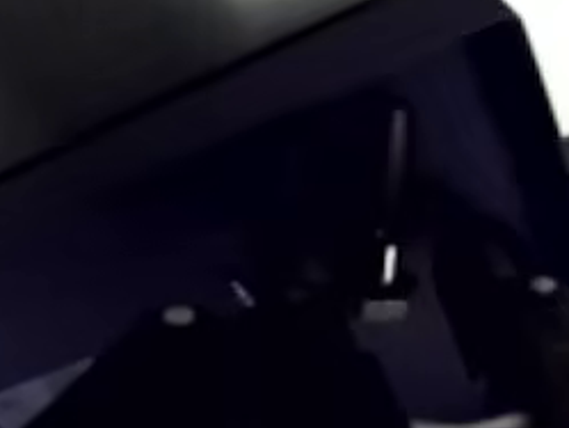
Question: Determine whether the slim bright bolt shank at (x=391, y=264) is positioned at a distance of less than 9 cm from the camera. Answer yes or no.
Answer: No.

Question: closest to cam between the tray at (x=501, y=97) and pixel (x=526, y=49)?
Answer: Pixel (x=526, y=49).

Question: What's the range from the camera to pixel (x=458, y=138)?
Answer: 18.5 cm.

